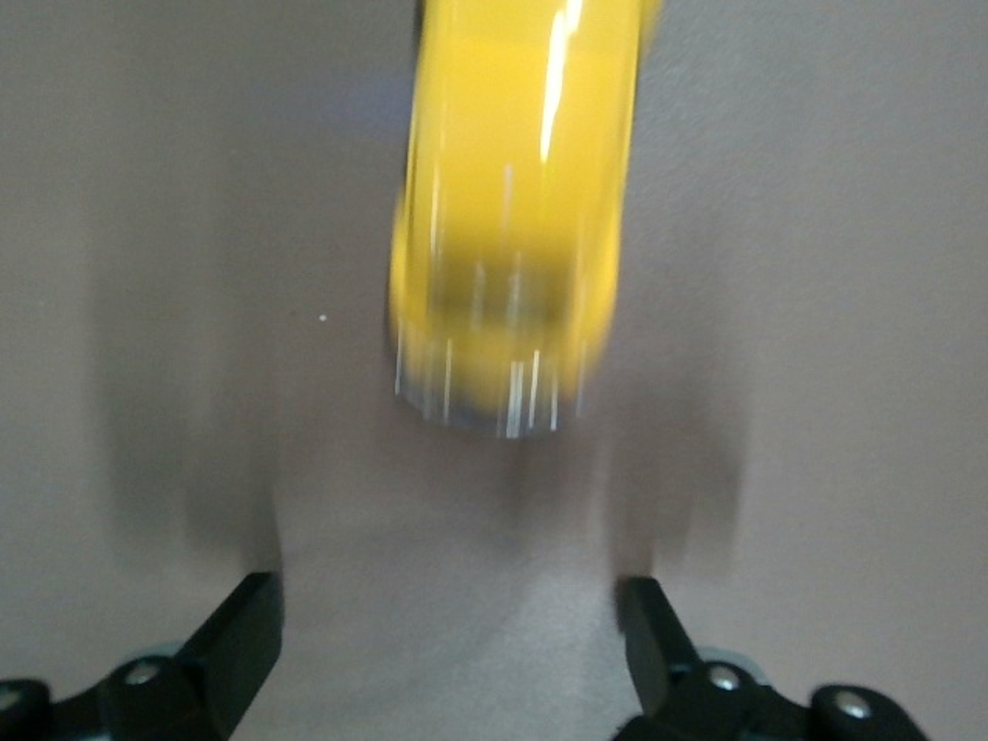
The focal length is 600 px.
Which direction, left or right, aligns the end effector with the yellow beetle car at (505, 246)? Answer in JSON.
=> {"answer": "right"}
